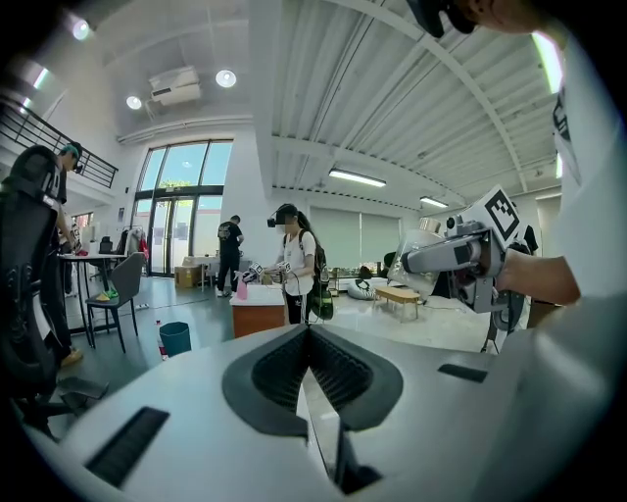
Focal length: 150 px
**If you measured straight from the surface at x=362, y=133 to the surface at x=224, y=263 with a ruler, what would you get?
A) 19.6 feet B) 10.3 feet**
B

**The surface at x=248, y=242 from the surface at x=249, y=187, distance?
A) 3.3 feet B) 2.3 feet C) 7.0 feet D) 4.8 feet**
D

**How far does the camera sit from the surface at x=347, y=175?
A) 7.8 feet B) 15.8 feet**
A

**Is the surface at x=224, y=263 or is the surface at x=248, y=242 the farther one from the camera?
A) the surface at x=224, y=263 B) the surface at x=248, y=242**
B

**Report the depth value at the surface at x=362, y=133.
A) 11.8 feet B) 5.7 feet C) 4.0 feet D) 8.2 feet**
B

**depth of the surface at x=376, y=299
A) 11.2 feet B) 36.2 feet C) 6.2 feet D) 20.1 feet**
A

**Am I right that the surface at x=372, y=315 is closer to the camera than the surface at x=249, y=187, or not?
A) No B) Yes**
B

